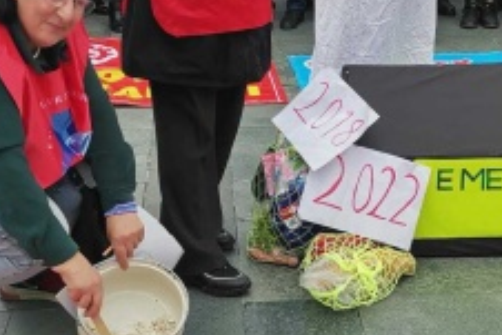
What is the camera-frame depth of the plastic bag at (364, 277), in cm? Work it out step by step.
Edge pixels: (299, 271), (415, 271)
Real size parallel to the image plane ≈ 36.7 cm
Size in the image = 415 − 299 = 116 px
Focal length ≈ 990 px
Depth = focal length × real size / size in the image = 990 × 36.7 / 116 = 313.2 cm
